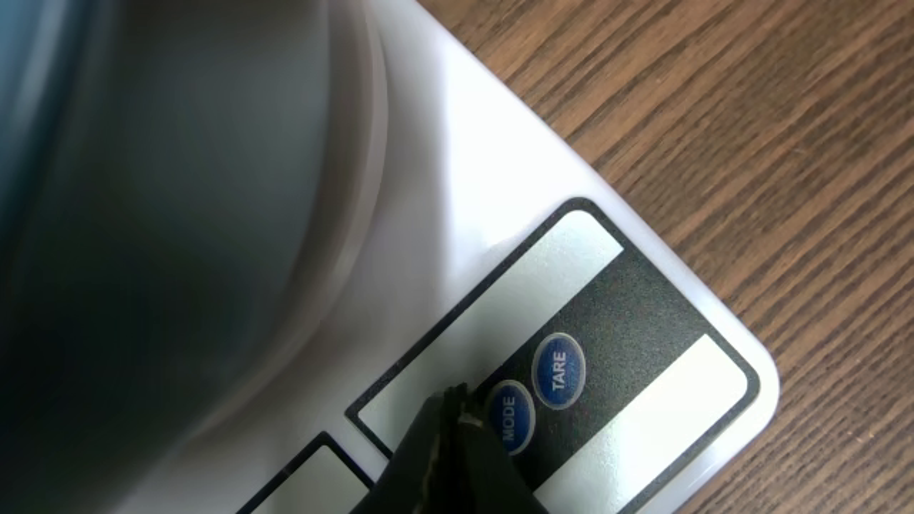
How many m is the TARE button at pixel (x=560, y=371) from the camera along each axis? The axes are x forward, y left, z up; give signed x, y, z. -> 0.096, -0.021, -0.023
